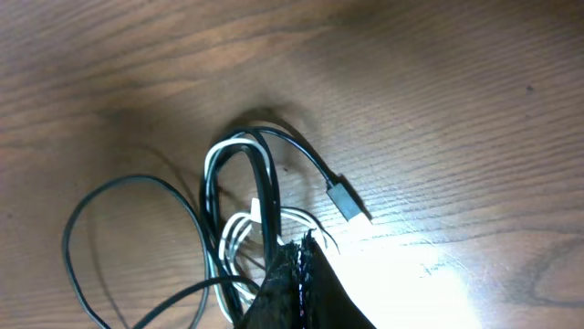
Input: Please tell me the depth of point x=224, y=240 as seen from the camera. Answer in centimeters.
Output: 23.9 centimeters
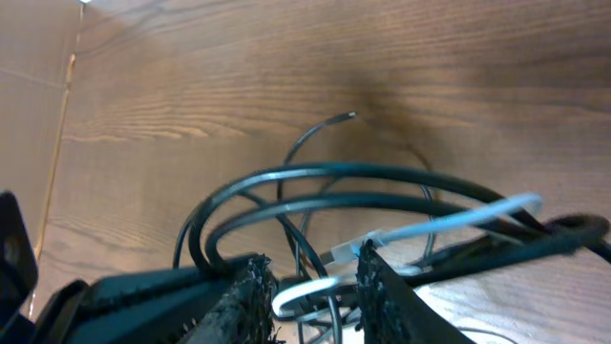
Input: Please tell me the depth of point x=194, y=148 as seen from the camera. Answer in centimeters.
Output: 46.8 centimeters
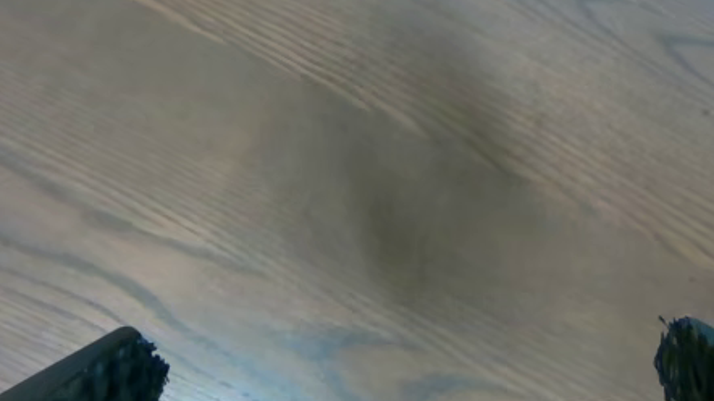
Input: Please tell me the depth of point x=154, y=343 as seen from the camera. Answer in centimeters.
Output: 43.0 centimeters
